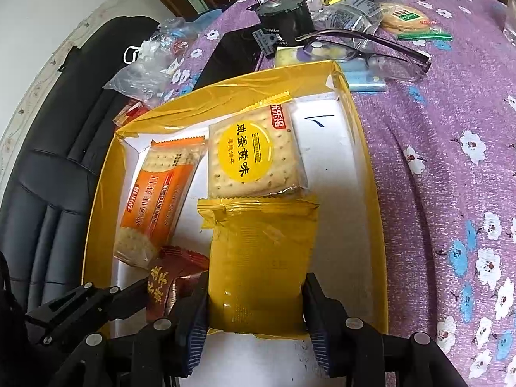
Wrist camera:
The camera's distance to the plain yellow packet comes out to 10.7 cm.
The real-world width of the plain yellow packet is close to 4.4 cm.
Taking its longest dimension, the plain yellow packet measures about 6.3 cm.
